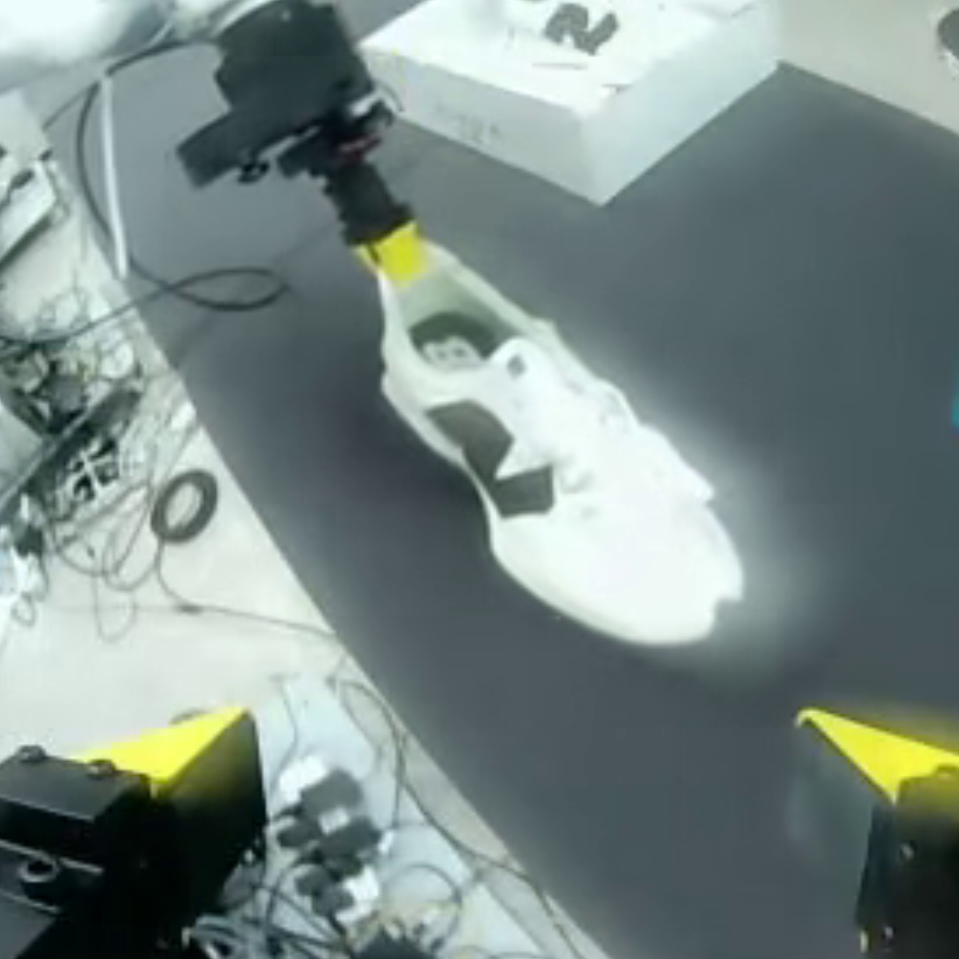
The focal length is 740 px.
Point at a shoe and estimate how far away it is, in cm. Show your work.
Position in the image: (596, 509)
Edges: (487, 517), (611, 389)
Span in pixels = sqrt((611 - 487)^2 + (517 - 389)^2) = 178 px
Physical span: about 10.2 cm
Distance = focal length * physical span / span in pixels = 740 * 10.2 / 178 = 42.4 cm
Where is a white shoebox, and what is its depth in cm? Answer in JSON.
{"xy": [477, 47], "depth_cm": 84.5}
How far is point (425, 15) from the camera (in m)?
0.779
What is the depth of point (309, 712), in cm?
121.4
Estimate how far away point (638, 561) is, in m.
0.384
